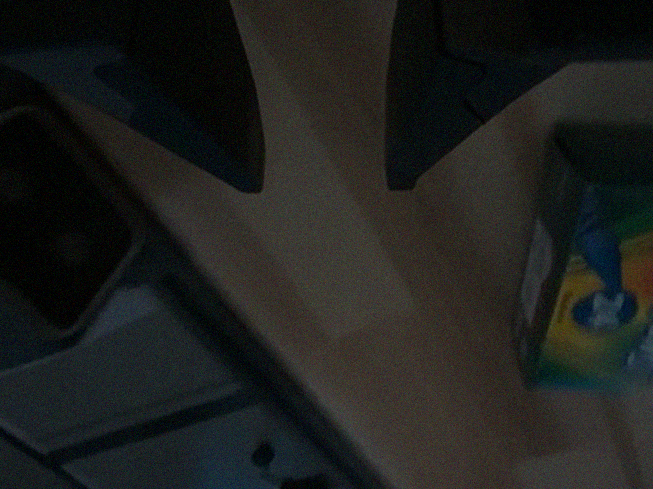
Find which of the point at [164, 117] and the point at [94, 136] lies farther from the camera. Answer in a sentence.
For the point at [164, 117] versus the point at [94, 136], the deeper object is the point at [94, 136].
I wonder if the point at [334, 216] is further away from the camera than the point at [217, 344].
No
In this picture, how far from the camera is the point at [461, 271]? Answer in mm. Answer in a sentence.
The point at [461, 271] appears at a camera distance of 167 mm.
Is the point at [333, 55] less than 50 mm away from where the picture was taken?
No
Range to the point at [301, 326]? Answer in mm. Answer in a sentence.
As far as I can tell, the point at [301, 326] is 185 mm from the camera.
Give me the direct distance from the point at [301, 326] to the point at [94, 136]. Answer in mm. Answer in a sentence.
Taking depth into account, the point at [301, 326] and the point at [94, 136] are 85 mm apart.
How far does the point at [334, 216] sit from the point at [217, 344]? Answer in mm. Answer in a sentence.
Taking depth into account, the point at [217, 344] and the point at [334, 216] are 67 mm apart.
